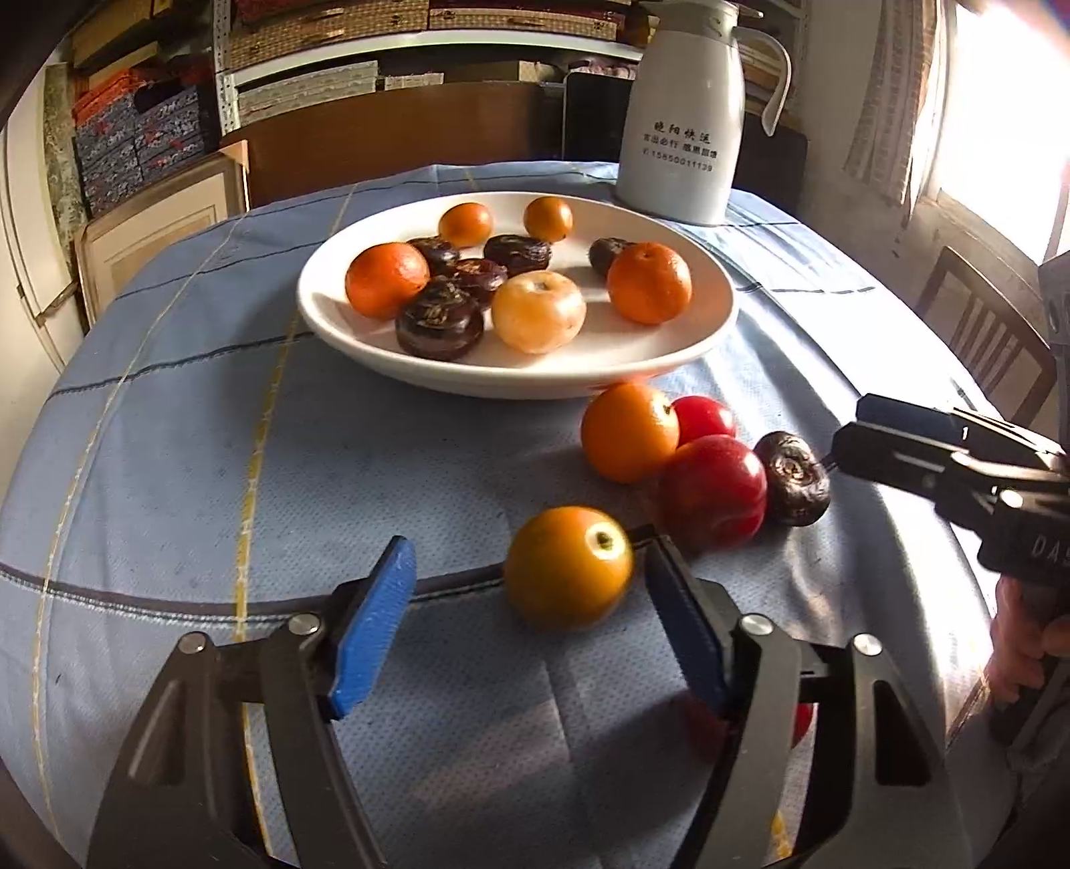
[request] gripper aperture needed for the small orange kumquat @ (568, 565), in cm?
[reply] Something like 3.7 cm.
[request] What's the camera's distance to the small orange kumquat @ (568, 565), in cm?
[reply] That's 10.1 cm.
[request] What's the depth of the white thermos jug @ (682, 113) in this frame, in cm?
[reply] Maybe 30.5 cm.
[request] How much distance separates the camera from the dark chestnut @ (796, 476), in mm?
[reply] 139 mm.
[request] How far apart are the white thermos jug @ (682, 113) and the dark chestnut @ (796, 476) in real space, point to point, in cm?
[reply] approx 39.5 cm
